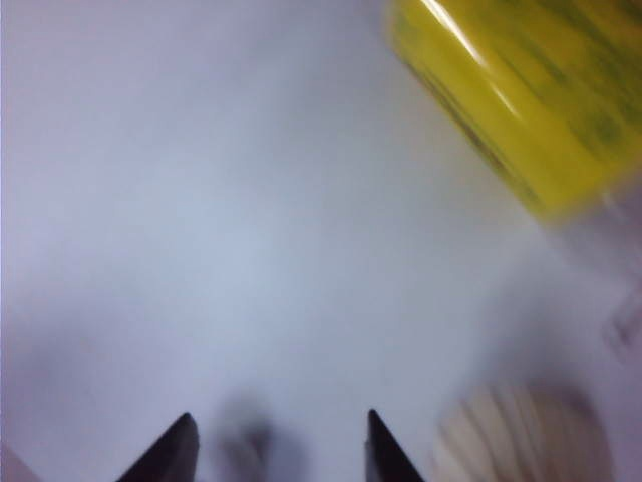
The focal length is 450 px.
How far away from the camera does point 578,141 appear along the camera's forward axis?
0.118m

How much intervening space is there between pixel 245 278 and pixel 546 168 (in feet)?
0.404

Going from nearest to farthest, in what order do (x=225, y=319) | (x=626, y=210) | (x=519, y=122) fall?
(x=519, y=122) → (x=626, y=210) → (x=225, y=319)

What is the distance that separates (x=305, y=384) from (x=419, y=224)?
8.1 centimetres

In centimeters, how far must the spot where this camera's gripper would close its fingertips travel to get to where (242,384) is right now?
10.6

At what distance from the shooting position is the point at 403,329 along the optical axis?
0.182 m

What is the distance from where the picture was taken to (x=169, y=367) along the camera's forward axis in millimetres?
202

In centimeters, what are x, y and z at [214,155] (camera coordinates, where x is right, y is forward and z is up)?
(-4.9, 20.0, 3.7)

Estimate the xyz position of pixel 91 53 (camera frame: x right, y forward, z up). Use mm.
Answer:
(-110, 214, 87)

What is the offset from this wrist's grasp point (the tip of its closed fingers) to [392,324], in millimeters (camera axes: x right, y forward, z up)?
(35, 87, 3)

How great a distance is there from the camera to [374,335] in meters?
0.184

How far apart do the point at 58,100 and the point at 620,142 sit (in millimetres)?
229

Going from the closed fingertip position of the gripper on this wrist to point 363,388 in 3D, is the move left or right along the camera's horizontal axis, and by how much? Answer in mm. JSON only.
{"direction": "right", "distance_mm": 24}

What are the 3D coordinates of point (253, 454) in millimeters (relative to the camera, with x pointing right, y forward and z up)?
(-31, 194, -91)

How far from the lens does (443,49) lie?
13.3 centimetres

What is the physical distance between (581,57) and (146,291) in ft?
0.603

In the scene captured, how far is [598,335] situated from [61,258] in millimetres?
229

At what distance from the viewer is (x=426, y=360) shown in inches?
7.07

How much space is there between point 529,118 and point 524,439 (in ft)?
0.391

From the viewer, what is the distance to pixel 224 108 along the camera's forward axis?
20.0cm

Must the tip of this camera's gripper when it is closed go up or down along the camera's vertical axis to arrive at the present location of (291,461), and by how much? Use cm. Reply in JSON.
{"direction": "down", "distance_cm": 5.5}

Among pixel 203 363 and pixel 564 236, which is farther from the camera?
pixel 203 363

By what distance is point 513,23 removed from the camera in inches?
4.75

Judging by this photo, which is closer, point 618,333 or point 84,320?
point 618,333

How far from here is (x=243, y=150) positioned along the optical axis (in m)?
0.197

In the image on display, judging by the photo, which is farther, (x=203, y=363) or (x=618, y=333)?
(x=203, y=363)

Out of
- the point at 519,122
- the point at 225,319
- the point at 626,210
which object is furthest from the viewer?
the point at 225,319
